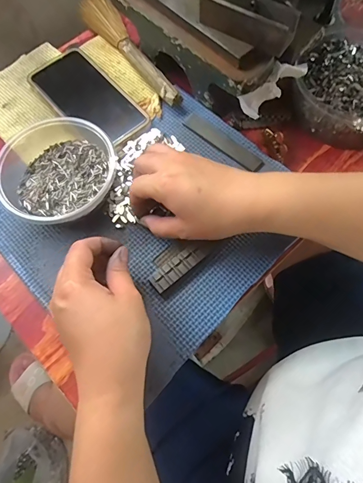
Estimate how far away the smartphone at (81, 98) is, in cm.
40.7
